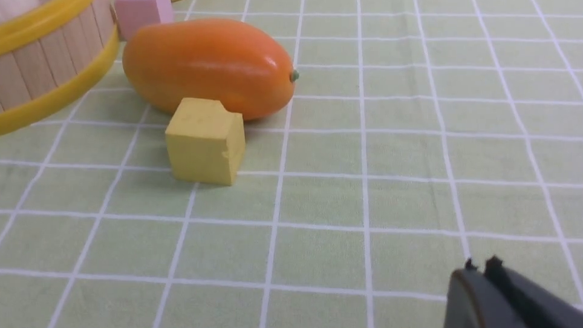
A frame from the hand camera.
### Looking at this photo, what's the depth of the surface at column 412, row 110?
0.36 meters

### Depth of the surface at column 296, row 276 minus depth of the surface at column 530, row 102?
-0.10 meters

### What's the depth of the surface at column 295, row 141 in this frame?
0.34 meters

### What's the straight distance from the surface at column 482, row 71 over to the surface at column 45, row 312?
0.31 meters

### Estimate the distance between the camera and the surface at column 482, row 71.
0.39 meters

